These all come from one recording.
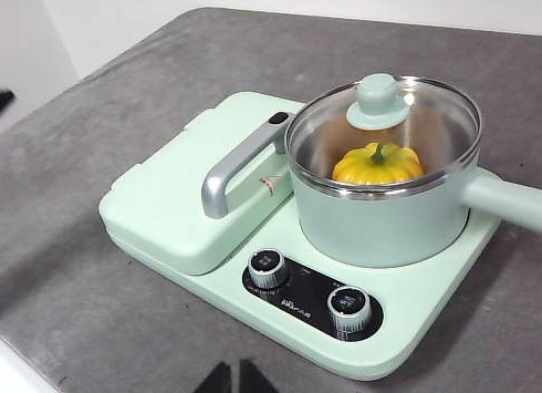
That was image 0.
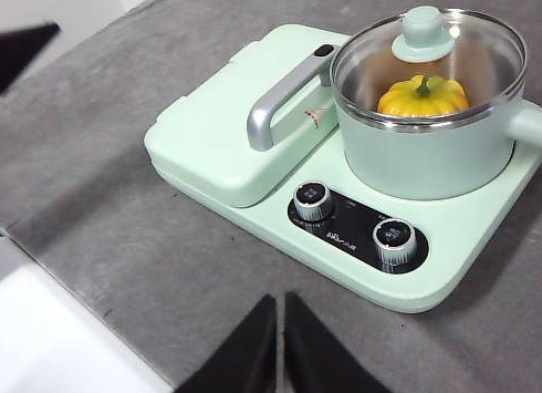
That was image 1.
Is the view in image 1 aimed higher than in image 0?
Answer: No
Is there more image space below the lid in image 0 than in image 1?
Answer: No
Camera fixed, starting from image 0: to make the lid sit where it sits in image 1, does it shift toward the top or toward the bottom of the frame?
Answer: Toward the top
